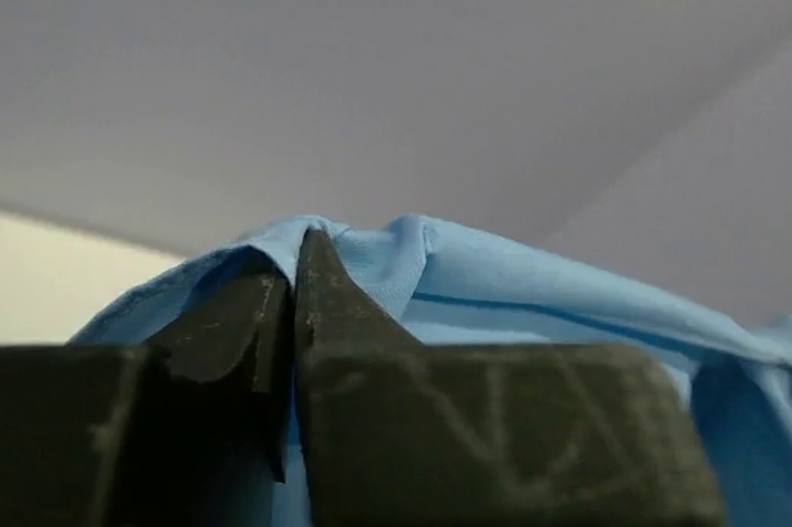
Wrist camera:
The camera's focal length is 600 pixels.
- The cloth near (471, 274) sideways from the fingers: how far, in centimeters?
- 5.5 cm right.
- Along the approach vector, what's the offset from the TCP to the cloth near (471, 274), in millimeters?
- 16 mm ahead.
